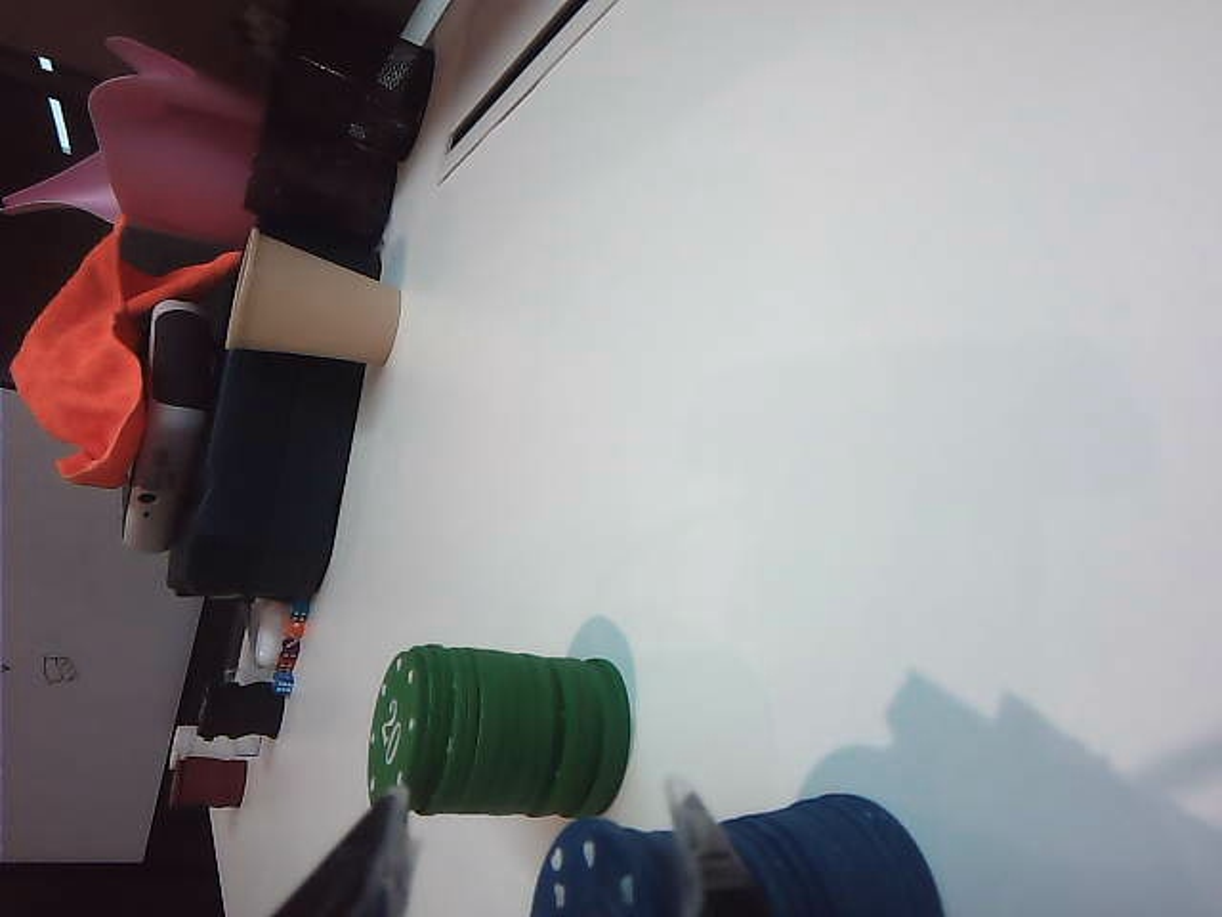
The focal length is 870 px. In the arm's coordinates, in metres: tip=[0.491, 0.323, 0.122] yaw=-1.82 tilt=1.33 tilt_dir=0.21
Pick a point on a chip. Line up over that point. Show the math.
Chip: pixel (594, 881)
Going straight down, the gripper lands at: (991, 839)
Error right in the image: about -0.024 m
Error up in the image: about -0.006 m
Image right, in the arm's axes = (cos(yaw), sin(yaw)) = (cos(-1.82), sin(-1.82)) = (-0.247, -0.969)
Image up, in the arm's axes = (-sin(yaw), cos(yaw)) = (0.969, -0.247)
Move = error right * image right + error up * image up = -0.024 * (-0.247, -0.969) + (-0.006) * (0.969, -0.247) = (0.000, 0.025) m
Target = tip + move = (0.491, 0.323) + (0.000, 0.025) = (0.491, 0.348) m
Length of the move = sqrt(0.000^2 + 0.025^2) = 0.025 m
Lined up before the move (within 0.02 m)? 0.025 >= 0.02, so no
